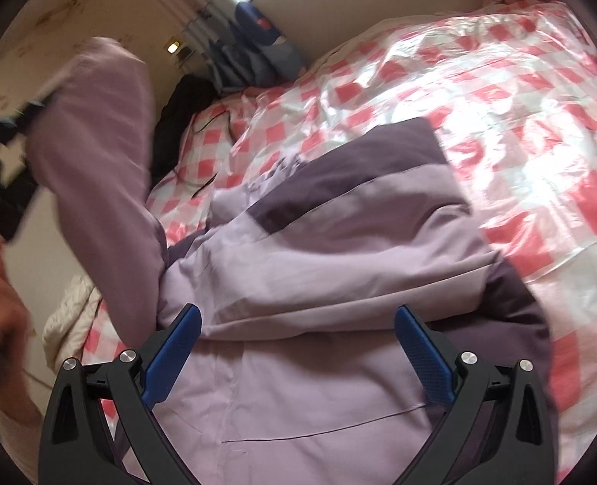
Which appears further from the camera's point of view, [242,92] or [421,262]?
[242,92]

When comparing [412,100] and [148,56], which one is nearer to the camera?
[412,100]

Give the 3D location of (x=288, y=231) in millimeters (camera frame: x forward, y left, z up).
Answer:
(253, 10, 12)

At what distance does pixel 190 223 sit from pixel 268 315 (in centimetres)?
51.2

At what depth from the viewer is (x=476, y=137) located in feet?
0.757

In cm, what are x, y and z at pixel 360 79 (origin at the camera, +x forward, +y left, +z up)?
(49.5, -16.0, 41.3)

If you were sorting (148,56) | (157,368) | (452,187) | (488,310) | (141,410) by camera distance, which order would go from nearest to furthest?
(141,410) → (157,368) → (488,310) → (452,187) → (148,56)

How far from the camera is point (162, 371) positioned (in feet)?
0.225

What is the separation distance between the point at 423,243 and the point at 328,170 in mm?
127

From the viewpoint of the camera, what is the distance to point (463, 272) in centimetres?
13.3

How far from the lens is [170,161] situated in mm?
775

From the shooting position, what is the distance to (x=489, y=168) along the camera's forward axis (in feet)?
0.669

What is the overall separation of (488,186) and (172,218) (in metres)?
0.756

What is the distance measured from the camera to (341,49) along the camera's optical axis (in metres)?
0.653

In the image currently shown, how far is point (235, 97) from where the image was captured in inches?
31.67

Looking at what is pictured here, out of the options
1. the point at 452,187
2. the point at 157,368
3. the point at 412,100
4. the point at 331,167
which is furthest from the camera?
the point at 412,100

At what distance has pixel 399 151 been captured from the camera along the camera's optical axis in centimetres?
21.1

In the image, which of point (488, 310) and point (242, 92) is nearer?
point (488, 310)

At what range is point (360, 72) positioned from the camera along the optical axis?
0.509 m

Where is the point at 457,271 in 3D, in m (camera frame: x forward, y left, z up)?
(0.135, -0.106, -0.020)

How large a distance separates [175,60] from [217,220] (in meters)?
0.992

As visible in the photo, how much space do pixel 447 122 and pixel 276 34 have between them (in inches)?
31.36

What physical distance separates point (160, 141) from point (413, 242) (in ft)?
3.112
